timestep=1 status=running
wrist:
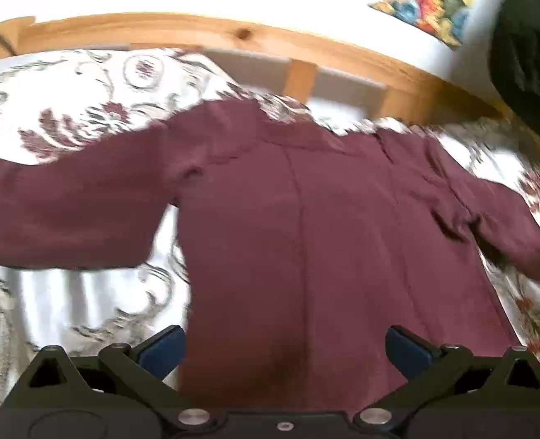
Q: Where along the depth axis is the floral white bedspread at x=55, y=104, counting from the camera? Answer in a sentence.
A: The distance from the camera to the floral white bedspread at x=55, y=104 is 26.0 cm.
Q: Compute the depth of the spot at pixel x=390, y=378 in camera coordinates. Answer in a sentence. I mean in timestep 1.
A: The camera depth at the spot at pixel x=390, y=378 is 20.5 cm.
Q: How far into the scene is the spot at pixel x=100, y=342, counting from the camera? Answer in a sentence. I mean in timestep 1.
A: Along the camera's viewing axis, the spot at pixel x=100, y=342 is 18.9 cm out.
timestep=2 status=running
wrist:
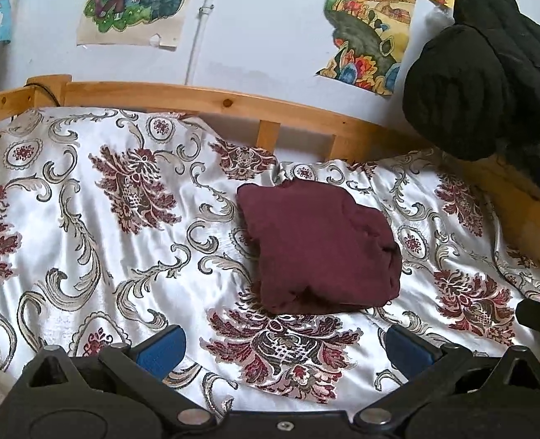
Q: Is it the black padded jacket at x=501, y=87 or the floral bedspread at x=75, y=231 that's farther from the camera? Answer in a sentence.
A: When the black padded jacket at x=501, y=87 and the floral bedspread at x=75, y=231 are compared by camera distance, the farther is the black padded jacket.
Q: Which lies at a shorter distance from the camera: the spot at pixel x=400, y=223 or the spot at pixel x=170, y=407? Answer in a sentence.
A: Comparing the spot at pixel x=400, y=223 and the spot at pixel x=170, y=407, the smaller distance from the camera belongs to the spot at pixel x=170, y=407.
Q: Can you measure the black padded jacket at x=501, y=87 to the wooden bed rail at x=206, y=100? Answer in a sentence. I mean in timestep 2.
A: The black padded jacket at x=501, y=87 and the wooden bed rail at x=206, y=100 are 63.1 cm apart.
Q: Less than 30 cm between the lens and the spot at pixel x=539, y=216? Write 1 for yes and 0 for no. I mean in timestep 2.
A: 0
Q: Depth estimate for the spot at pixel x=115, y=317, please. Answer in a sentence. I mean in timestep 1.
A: From the lens, the spot at pixel x=115, y=317 is about 20.7 cm away.
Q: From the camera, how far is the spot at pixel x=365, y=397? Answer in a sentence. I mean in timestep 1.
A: Measured from the camera, the spot at pixel x=365, y=397 is 19.1 cm away.
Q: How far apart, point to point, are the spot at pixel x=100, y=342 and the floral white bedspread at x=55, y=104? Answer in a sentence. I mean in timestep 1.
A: Taking depth into account, the spot at pixel x=100, y=342 and the floral white bedspread at x=55, y=104 are 25.4 cm apart.
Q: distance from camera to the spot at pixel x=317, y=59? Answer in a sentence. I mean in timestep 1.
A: The spot at pixel x=317, y=59 lies at roughly 47.0 cm from the camera.
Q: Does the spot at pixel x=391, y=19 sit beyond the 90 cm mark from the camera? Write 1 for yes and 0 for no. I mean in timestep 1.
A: 0
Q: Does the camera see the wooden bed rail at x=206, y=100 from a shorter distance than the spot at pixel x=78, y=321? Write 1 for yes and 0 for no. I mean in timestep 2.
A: 0
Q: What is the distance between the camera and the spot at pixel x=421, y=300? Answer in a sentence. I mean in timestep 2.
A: The range from the camera to the spot at pixel x=421, y=300 is 42.5 cm.
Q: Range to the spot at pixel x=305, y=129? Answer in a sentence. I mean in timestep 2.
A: Looking through the camera, the spot at pixel x=305, y=129 is about 73.2 cm away.
